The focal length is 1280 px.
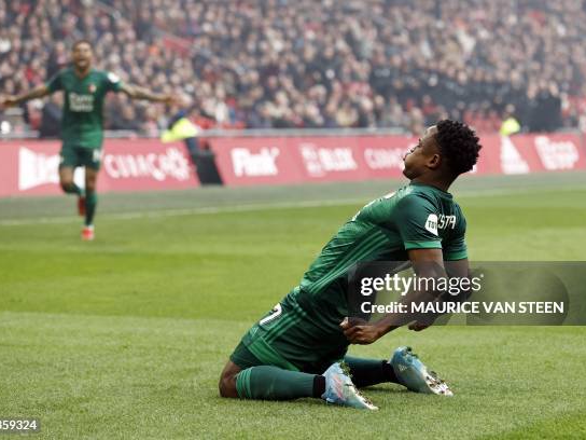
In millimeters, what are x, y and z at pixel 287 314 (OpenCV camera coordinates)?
(-31, 491, 6668)

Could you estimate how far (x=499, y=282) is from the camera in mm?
5921

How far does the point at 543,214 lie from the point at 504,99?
23188 mm

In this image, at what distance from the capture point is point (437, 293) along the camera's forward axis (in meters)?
5.94

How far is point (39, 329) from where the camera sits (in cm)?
940

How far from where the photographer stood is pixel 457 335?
364 inches

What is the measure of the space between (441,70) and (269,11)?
7.64 meters

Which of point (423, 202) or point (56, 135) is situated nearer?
point (423, 202)

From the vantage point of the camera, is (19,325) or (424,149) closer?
(424,149)

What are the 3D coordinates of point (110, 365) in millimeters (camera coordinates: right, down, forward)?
(-1115, 885, 7813)

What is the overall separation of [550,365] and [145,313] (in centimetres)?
378

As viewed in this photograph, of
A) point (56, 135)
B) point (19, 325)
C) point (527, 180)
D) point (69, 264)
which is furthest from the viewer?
point (527, 180)

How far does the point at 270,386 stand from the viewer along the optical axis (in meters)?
6.54

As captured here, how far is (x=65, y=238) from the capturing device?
55.6 feet

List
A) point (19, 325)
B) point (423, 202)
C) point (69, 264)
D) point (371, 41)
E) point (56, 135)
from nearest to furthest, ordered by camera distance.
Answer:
point (423, 202), point (19, 325), point (69, 264), point (56, 135), point (371, 41)

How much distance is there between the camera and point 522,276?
586 cm

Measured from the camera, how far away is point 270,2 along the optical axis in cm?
4056

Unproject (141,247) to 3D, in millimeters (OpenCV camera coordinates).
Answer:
(-1875, 340, 15853)

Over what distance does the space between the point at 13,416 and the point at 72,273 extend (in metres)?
7.16

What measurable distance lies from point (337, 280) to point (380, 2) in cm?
4194

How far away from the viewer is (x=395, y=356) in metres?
6.90

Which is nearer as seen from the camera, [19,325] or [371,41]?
[19,325]

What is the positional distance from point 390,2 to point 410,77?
6557 millimetres
